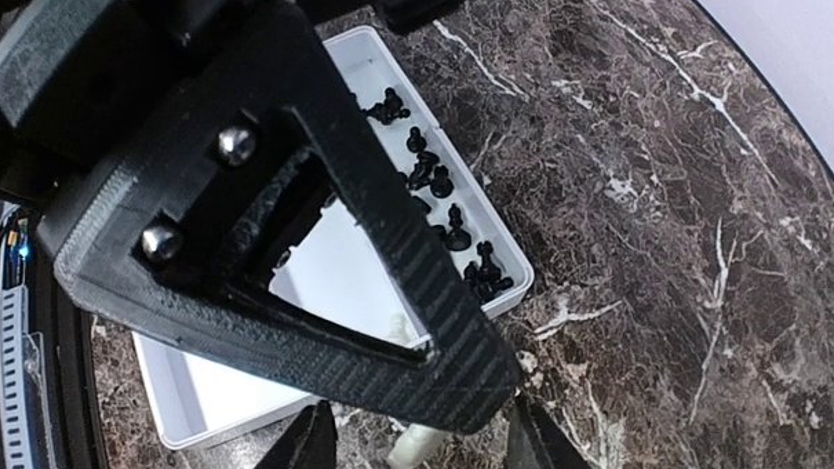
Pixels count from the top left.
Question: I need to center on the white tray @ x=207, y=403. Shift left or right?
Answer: left

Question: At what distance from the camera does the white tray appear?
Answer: 11.4 in

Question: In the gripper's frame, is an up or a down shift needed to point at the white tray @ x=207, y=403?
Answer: down

